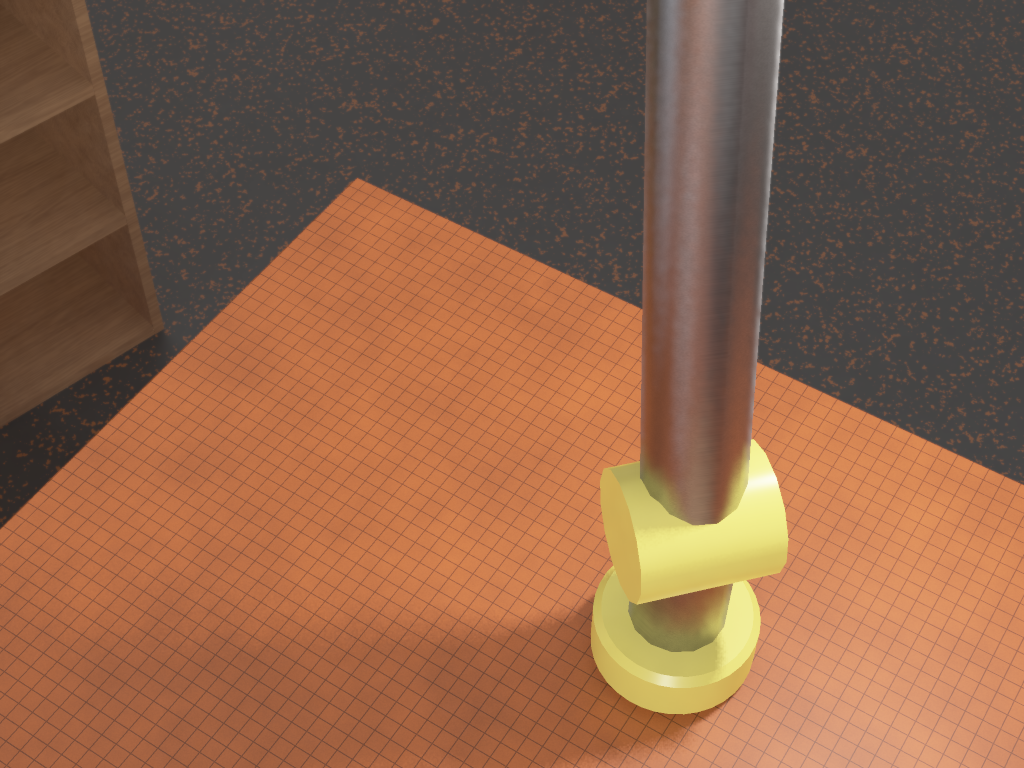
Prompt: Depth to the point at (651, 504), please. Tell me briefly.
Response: From where the picture was taken, the point at (651, 504) is about 72.3 cm away.

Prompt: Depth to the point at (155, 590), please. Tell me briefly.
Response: From where the picture was taken, the point at (155, 590) is about 86.3 cm away.

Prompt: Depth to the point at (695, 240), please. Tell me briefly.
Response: From where the picture was taken, the point at (695, 240) is about 62.4 cm away.

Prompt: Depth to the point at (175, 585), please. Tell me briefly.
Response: From where the picture was taken, the point at (175, 585) is about 86.5 cm away.

